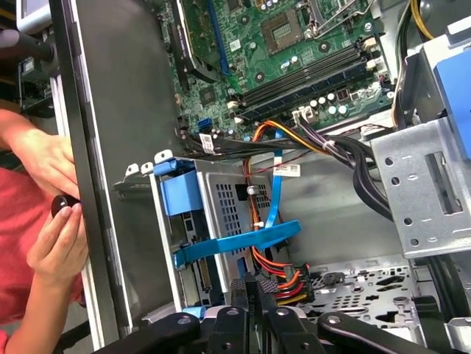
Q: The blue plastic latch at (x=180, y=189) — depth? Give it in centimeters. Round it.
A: 21 cm
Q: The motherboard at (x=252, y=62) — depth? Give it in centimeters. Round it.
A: 34 cm
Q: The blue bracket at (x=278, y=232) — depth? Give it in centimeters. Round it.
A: 17 cm
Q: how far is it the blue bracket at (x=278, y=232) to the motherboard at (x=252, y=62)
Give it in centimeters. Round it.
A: 24 cm
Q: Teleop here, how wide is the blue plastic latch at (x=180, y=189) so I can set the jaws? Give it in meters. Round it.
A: 0.03 m
